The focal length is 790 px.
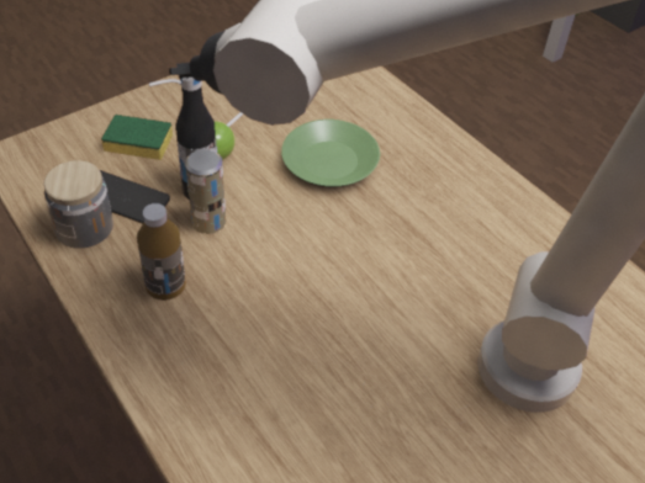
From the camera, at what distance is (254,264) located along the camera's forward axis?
46.22 inches

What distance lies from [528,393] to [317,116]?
0.622 meters

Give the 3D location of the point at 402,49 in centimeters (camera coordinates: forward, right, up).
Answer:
(67.9, 6.9, 16.5)

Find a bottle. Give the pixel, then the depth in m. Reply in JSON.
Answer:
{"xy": [160, 254], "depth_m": 1.048}

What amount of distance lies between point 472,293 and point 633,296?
22.7cm

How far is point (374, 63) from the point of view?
2.290 feet

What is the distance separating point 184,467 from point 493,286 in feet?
1.657

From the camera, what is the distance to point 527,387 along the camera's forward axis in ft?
3.348

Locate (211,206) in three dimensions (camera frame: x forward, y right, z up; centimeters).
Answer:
(115.9, -16.4, 5.2)

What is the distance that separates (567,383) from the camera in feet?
3.370

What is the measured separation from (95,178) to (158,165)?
0.189 m

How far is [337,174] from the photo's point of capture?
4.270ft

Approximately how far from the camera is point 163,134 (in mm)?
1309

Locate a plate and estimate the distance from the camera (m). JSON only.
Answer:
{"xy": [331, 152], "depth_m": 1.336}

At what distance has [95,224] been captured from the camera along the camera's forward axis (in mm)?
1148

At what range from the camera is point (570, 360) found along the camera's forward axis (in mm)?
948

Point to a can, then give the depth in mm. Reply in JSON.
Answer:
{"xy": [206, 191], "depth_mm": 1133}

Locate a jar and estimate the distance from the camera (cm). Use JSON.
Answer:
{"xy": [78, 205], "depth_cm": 111.0}
